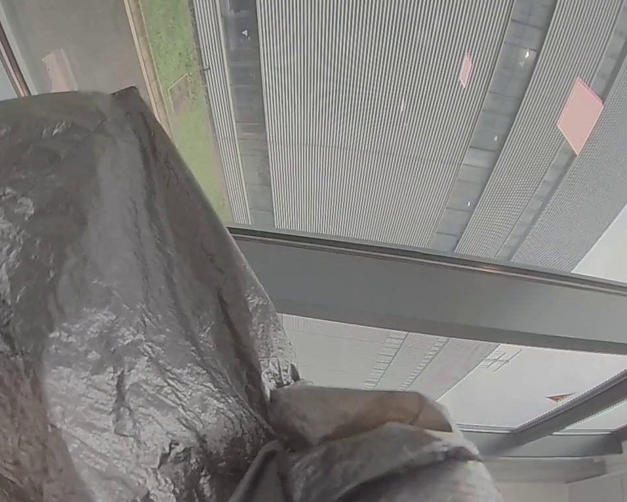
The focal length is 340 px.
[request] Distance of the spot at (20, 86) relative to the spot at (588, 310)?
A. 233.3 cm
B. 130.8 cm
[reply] B. 130.8 cm
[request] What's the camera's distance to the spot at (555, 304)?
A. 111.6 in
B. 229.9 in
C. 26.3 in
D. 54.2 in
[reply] C. 26.3 in
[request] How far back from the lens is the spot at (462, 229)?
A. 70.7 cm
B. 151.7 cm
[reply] A. 70.7 cm
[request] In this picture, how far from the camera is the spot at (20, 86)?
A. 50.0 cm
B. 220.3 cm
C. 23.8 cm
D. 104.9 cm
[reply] A. 50.0 cm
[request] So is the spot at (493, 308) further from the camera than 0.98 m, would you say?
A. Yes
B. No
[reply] B. No
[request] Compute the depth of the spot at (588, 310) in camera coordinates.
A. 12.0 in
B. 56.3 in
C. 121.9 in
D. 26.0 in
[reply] D. 26.0 in
